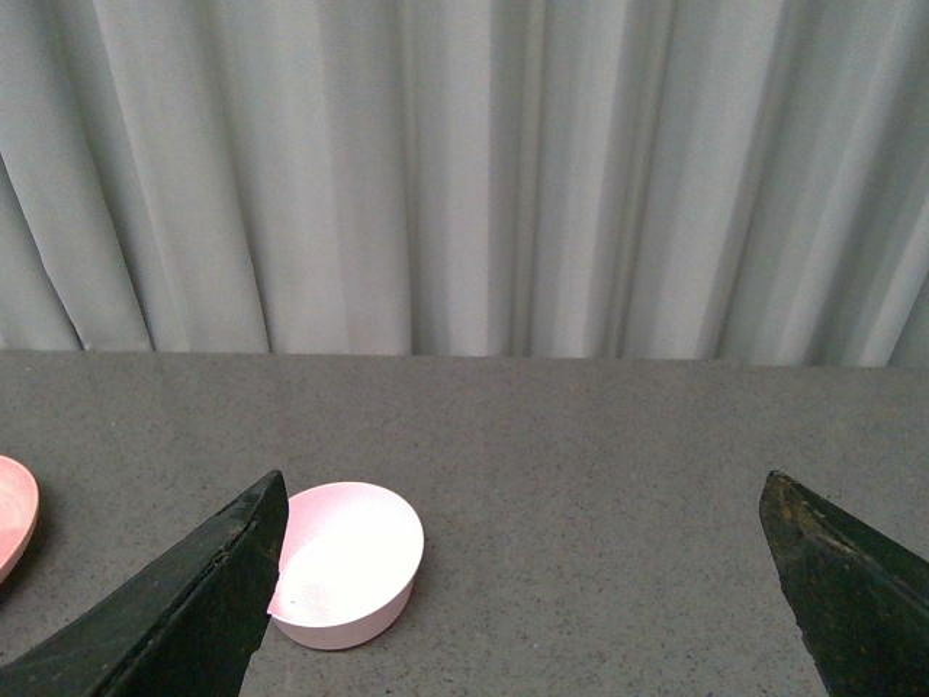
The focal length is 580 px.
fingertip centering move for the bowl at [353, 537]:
left: 9.7 cm, down: 28.1 cm
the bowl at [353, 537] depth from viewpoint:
45.3 cm
